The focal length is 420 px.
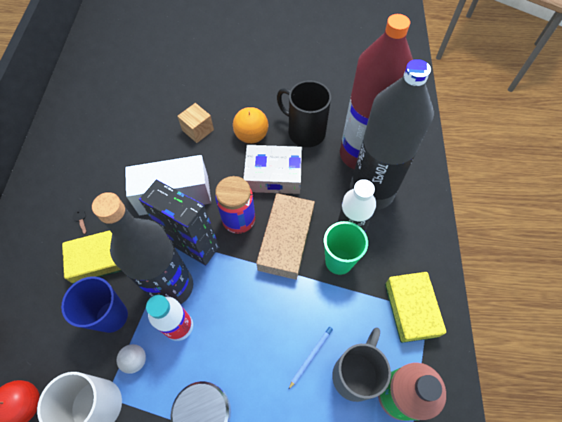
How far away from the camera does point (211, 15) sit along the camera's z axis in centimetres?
104.2

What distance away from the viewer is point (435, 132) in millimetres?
873

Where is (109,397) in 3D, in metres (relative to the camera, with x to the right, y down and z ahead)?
(-0.246, 0.267, 0.596)

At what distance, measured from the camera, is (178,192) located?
2.032 ft

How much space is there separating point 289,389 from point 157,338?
229mm

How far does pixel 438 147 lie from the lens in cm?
85.6

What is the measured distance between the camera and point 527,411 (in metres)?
1.385

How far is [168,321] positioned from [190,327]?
0.300 ft

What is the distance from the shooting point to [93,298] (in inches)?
26.60

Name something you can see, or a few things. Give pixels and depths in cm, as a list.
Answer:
- cup (94, 306): 68.7 cm
- box (172, 174): 74.1 cm
- bottle (143, 251): 52.6 cm

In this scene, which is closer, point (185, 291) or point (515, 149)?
point (185, 291)

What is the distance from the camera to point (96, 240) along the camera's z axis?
73.0cm

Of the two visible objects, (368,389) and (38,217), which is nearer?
(368,389)

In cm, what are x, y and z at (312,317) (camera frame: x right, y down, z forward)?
(5.2, 17.8, 69.8)

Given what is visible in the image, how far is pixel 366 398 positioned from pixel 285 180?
0.388 meters

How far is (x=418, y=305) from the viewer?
670 millimetres

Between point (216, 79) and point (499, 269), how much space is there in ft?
4.283

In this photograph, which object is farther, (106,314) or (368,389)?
(368,389)
